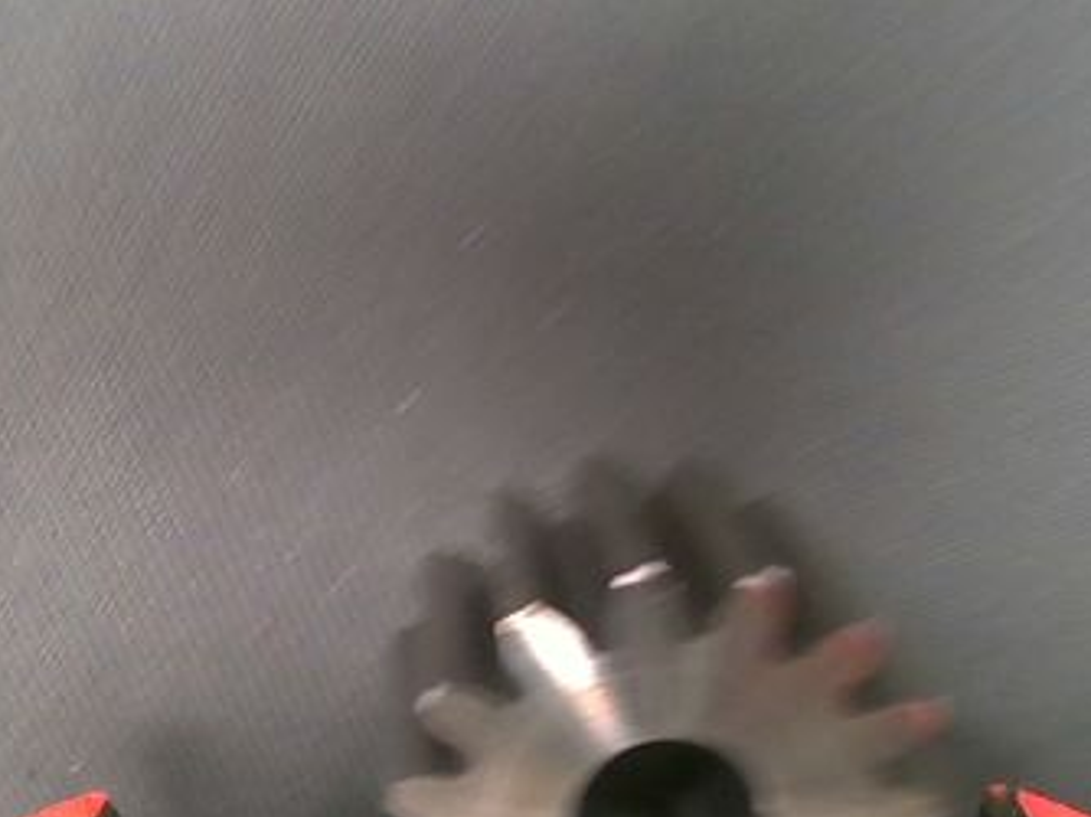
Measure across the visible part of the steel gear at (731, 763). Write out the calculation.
Real size ≈ 3.8 cm
Edge pixels: (422, 724), (911, 786)
Apparent size = √((911 - 422)² + (786 - 724)²) = 493 px
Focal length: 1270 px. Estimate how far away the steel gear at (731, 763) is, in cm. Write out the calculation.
Distance = focal length · real size / apparent size = 1270 · 3.8 / 493 = 9.8 cm
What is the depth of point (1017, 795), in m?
0.096
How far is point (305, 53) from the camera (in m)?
0.098
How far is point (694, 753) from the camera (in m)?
0.102
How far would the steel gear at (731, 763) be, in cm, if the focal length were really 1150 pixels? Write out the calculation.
Distance = focal length · real size / apparent size = 1150 · 3.8 / 493 = 8.9 cm
